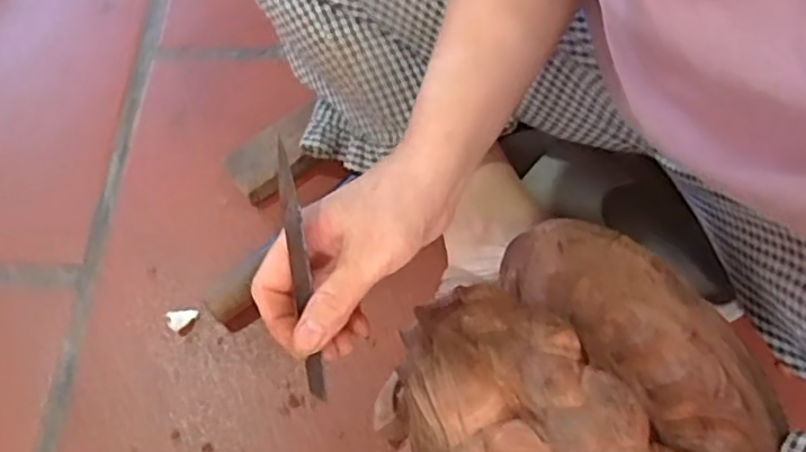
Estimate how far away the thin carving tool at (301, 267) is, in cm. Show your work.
Opposite edges: (279, 137), (320, 399)
True size across the view ≈ 13.8 cm
Apparent size = sqrt((320 - 279)^2 + (399 - 137)^2) = 265 px
Focal length ≈ 690 px
Depth = focal length * true size / apparent size = 690 * 13.8 / 265 = 35.9 cm
